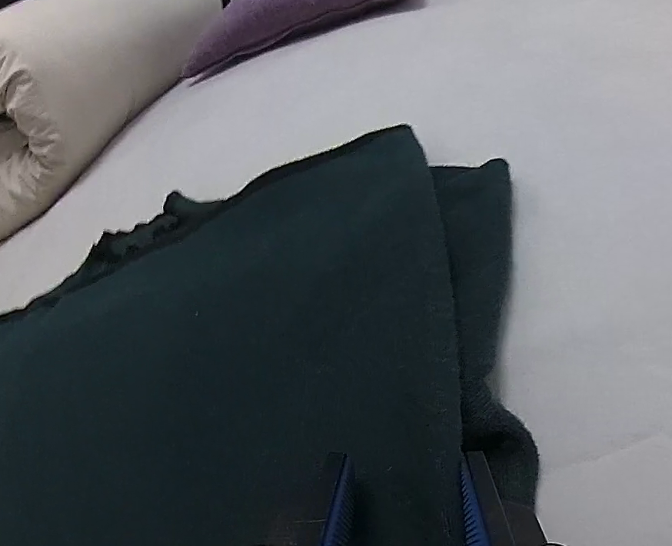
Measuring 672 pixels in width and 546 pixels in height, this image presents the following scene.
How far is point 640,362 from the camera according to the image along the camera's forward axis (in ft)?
0.40

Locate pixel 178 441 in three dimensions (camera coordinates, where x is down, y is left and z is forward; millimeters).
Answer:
(60, 61, 163)

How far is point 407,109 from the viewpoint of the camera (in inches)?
11.29

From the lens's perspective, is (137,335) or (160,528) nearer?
(160,528)

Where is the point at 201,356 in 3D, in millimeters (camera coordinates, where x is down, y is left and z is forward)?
(32, 55, 185)

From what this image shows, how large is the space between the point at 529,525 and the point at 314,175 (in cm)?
20.2

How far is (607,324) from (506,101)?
165 mm

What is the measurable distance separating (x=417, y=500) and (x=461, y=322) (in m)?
0.07

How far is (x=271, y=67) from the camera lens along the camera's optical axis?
1.668ft

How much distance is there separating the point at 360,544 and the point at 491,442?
1.85 inches

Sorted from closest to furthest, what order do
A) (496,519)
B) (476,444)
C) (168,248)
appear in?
1. (496,519)
2. (476,444)
3. (168,248)

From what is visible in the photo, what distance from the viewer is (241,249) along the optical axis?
224 mm

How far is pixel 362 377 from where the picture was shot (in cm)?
14.7

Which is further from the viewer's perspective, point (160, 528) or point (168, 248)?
point (168, 248)

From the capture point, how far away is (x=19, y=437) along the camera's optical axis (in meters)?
0.21

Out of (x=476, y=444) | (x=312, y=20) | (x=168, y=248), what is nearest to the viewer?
(x=476, y=444)

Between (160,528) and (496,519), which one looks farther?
(160,528)

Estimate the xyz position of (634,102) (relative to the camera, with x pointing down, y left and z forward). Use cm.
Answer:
(-9.9, -15.3, 20.6)

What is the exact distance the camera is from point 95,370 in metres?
0.21

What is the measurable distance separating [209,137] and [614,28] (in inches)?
13.46

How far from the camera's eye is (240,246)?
22.6 centimetres

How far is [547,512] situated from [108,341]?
212 millimetres

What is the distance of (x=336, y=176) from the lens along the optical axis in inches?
9.25
